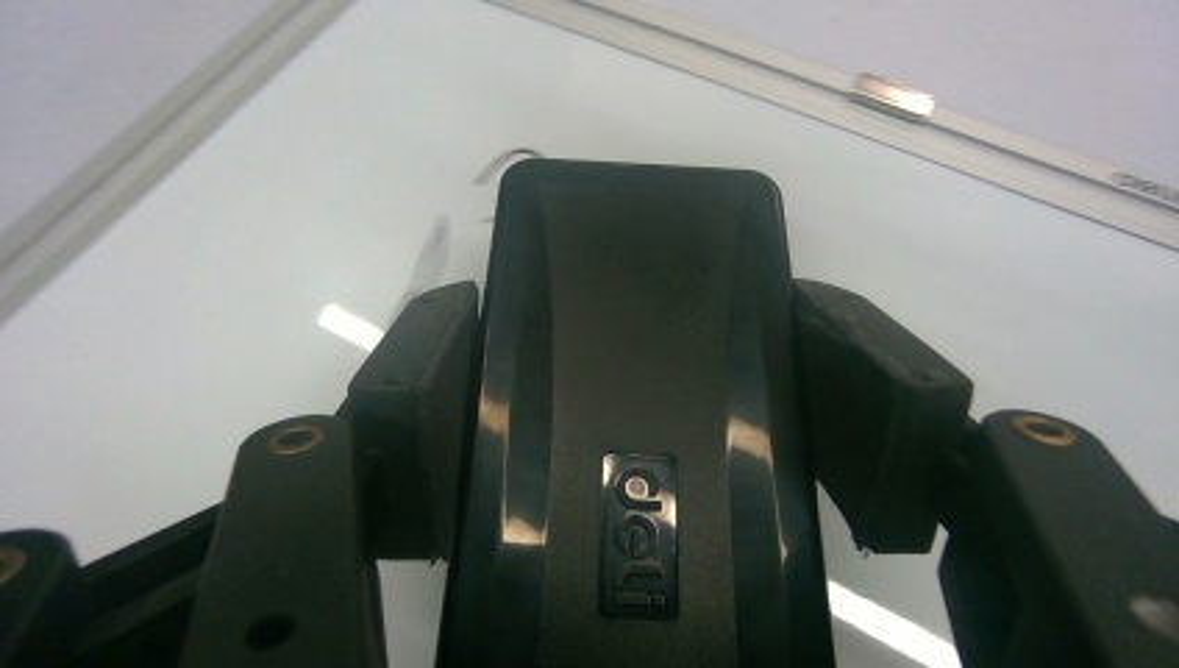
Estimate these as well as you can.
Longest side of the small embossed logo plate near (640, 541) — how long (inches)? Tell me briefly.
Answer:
The actual length of the small embossed logo plate near (640, 541) is close to 0.7in.
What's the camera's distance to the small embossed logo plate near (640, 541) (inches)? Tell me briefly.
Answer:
Looking through the camera, the small embossed logo plate near (640, 541) is about 2.9in away.
